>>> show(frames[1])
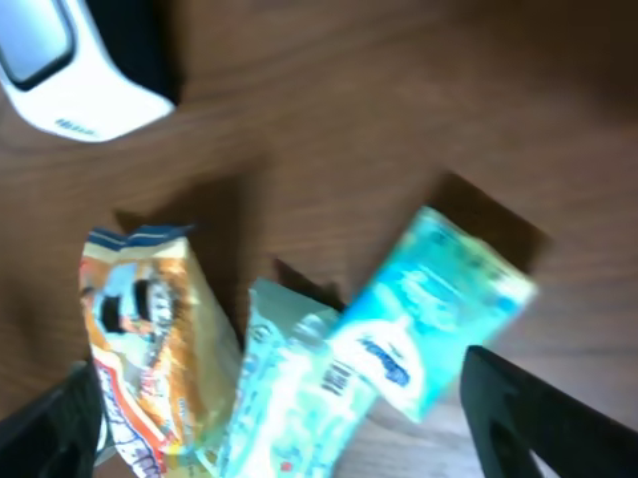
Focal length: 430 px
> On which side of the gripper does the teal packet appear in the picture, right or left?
Right
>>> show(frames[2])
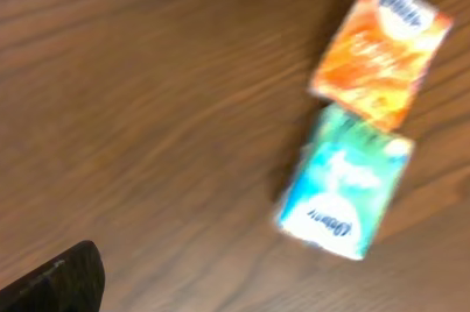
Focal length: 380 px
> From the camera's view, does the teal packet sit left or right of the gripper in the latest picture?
Right
